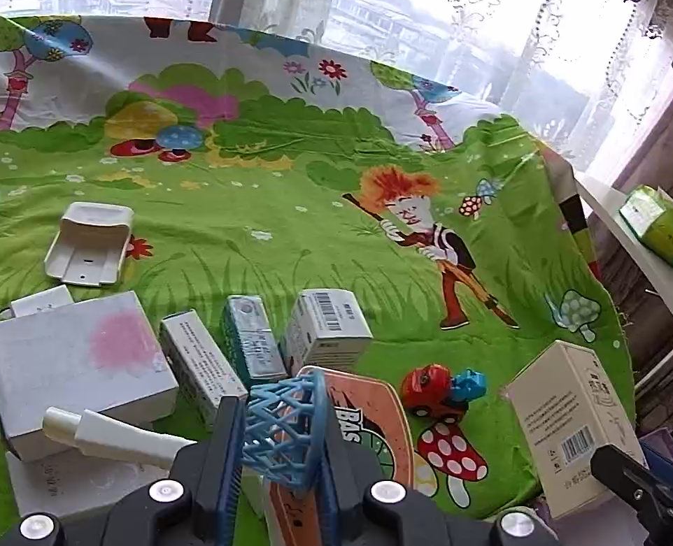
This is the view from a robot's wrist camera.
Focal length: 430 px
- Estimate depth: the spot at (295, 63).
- approx. 58.2 cm
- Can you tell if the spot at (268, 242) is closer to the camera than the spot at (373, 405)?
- no
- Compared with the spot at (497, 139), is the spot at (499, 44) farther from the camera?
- yes
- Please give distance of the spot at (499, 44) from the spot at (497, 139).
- approx. 24.6 cm
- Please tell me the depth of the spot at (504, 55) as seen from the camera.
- approx. 68.3 cm
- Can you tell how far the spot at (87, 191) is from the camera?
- approx. 37.6 cm
